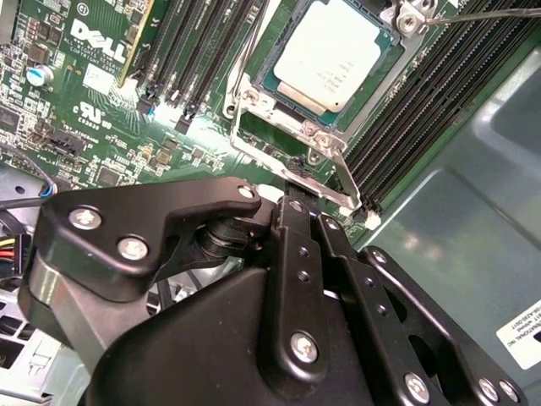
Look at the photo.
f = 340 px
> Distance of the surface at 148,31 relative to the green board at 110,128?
Roughly 6.5 cm.
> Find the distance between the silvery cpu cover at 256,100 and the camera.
Around 17.3 cm.
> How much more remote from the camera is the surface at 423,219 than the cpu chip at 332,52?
The surface at 423,219 is 3.1 cm farther back.
